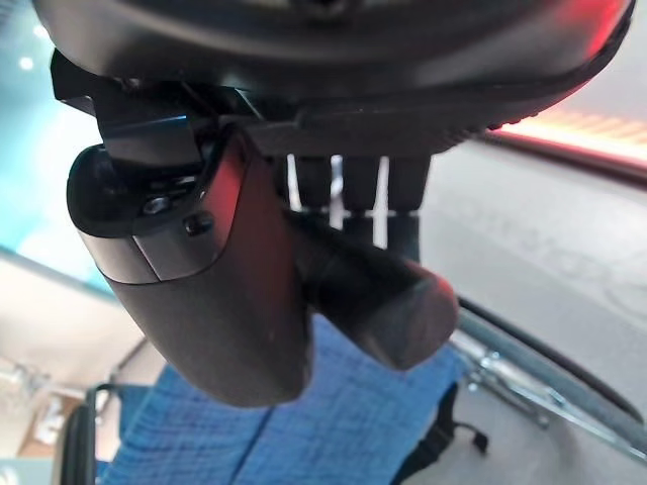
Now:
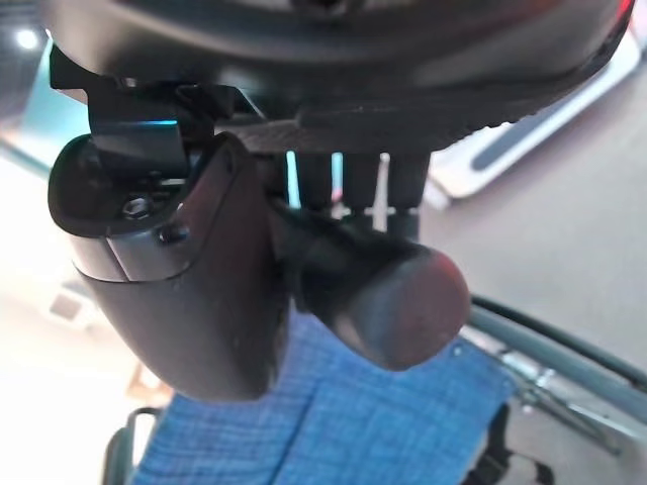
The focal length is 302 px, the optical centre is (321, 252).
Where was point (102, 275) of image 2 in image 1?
on the gripper
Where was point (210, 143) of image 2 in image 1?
on the gripper
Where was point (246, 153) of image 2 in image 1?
on the gripper
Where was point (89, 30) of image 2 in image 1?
on the gripper
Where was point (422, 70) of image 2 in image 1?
on the gripper
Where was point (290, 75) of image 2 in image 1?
on the gripper
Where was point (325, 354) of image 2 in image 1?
hidden
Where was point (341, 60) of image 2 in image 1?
on the gripper
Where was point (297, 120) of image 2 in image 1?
on the gripper
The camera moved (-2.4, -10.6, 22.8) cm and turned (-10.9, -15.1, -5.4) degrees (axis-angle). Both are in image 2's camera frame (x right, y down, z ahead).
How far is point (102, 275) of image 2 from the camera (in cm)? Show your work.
Match in image 1: it moves with the camera, so can't triangulate
Depth ≈ 5.5 cm
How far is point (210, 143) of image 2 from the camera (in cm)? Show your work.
Match in image 1: it moves with the camera, so can't triangulate
Depth ≈ 6.0 cm
